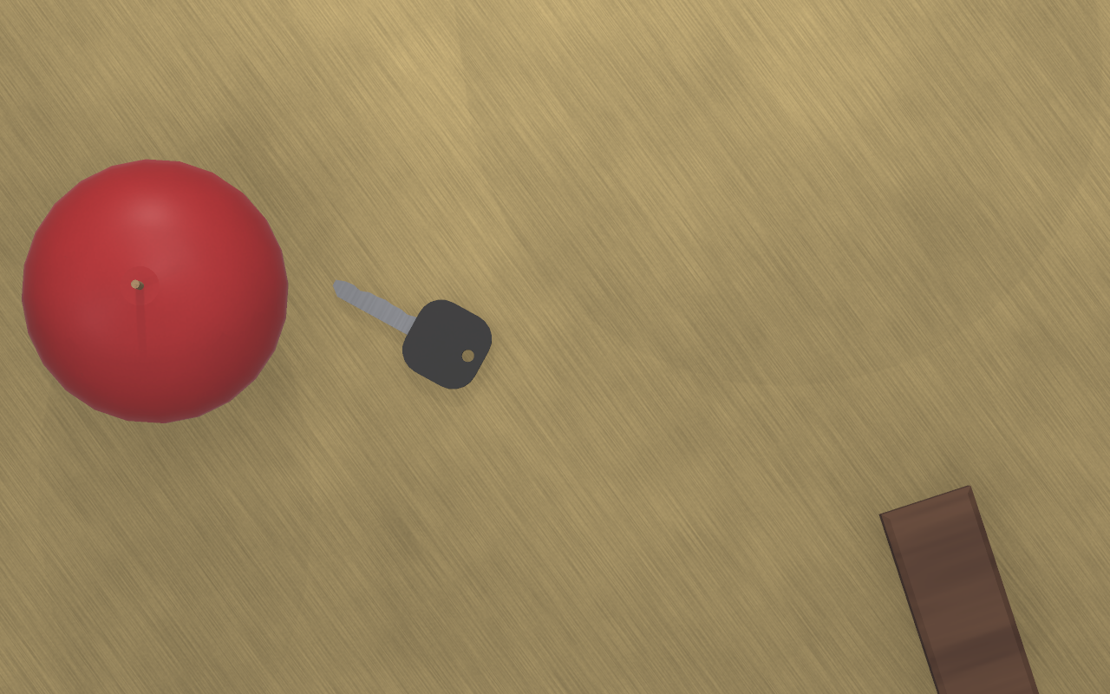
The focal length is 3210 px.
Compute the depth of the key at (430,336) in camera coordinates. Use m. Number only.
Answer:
1.029
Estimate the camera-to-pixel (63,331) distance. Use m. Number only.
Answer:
0.966
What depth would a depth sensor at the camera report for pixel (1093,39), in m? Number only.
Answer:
1.035
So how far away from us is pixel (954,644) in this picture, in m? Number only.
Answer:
1.017
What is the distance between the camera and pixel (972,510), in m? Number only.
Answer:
1.019
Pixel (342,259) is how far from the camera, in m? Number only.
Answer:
1.033
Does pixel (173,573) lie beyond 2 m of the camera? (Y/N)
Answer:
N.
